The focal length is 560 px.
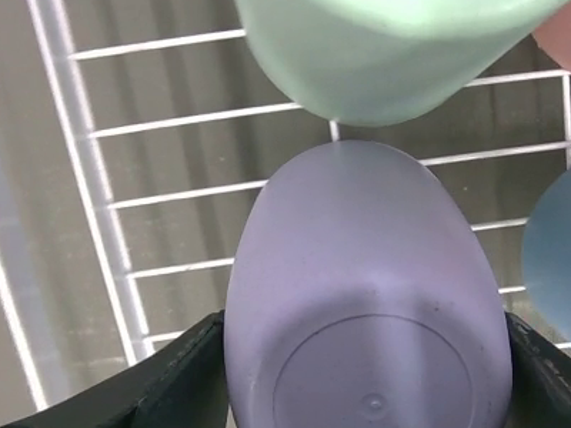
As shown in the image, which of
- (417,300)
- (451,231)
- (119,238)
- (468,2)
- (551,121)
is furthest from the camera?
(119,238)

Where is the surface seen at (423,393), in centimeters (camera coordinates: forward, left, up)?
(10.0, -2.6, -3.4)

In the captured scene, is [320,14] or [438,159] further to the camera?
[438,159]

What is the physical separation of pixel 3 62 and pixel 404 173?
0.185m

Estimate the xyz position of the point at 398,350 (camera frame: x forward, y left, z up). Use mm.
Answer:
(99, -21, -25)

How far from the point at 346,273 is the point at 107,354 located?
0.203 metres

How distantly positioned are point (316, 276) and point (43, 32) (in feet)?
0.644

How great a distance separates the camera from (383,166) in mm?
152

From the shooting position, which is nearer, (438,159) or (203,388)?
(203,388)

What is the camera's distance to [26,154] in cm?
25.7

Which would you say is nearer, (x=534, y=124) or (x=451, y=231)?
(x=451, y=231)

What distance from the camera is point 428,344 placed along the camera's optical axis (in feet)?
0.323

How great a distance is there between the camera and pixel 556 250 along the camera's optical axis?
17.4cm

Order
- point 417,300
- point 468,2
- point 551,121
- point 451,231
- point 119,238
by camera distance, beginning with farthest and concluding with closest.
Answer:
point 119,238 > point 551,121 > point 451,231 > point 417,300 > point 468,2

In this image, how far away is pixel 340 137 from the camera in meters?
0.241

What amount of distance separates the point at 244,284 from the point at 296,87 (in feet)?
0.221

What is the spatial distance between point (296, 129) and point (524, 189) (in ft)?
0.342

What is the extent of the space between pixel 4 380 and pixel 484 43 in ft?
0.912

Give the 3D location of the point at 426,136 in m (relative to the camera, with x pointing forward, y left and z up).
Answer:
(0.239, -0.061, 0.034)

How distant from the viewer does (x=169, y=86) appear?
0.806 ft

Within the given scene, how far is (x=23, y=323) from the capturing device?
272 millimetres

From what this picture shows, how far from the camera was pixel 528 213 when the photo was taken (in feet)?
0.790

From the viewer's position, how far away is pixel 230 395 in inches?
4.37
